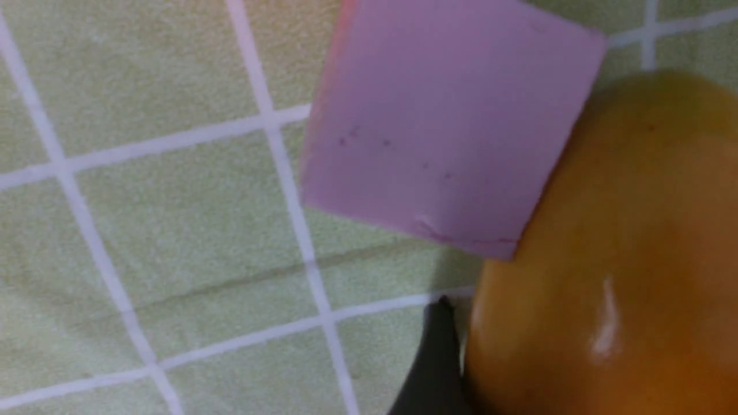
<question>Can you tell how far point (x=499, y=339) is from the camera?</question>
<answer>Approximately 8.4 cm.</answer>
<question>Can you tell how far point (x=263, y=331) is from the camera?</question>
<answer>Approximately 12.4 cm.</answer>
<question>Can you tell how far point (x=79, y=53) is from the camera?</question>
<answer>Approximately 9.6 cm.</answer>
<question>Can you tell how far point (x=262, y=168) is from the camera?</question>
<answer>Approximately 11.0 cm.</answer>
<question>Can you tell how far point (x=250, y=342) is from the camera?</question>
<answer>Approximately 12.4 cm.</answer>
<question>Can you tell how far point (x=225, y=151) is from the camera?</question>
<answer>Approximately 10.7 cm.</answer>
